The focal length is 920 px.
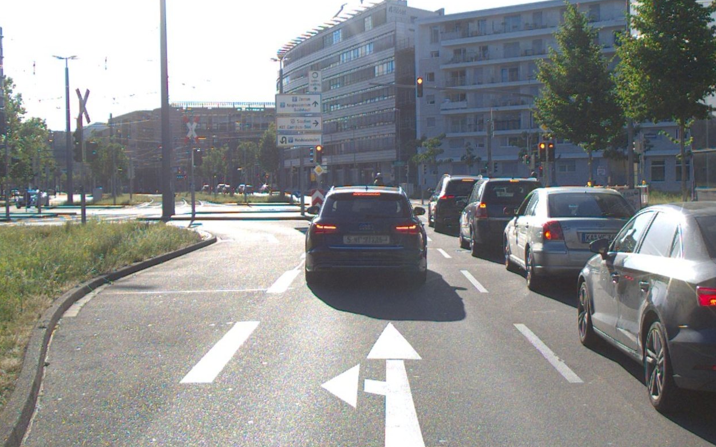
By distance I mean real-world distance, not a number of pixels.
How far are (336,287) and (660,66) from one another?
11.7 m

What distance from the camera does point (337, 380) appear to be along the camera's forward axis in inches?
281

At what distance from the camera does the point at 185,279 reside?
14.7m

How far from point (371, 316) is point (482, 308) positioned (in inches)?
56.9

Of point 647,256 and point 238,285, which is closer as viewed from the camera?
point 647,256

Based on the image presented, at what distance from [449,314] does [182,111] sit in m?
34.3

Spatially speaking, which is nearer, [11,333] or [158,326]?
[11,333]

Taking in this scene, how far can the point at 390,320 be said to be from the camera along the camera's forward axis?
33.3 feet

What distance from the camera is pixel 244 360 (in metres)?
8.00

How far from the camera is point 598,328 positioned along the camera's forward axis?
28.7 ft

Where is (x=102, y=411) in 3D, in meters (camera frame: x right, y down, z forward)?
(-1.70, 1.19, 6.27)

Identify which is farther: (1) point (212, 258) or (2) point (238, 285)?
(1) point (212, 258)

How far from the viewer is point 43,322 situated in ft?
30.8

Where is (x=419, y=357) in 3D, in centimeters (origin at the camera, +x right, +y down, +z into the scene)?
(54, 111, 803)

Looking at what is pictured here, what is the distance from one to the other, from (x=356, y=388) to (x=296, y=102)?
33.4 m

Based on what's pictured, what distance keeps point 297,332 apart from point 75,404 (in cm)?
315

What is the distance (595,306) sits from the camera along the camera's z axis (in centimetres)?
879

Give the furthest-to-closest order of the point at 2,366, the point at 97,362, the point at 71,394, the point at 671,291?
the point at 97,362
the point at 2,366
the point at 71,394
the point at 671,291

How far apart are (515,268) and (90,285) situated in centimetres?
696

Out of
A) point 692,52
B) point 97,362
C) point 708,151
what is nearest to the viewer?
point 97,362

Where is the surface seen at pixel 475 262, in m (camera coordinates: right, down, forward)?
(2.18, 0.68, 16.99)

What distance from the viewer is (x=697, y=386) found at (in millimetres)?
6155

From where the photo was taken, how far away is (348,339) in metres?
8.94
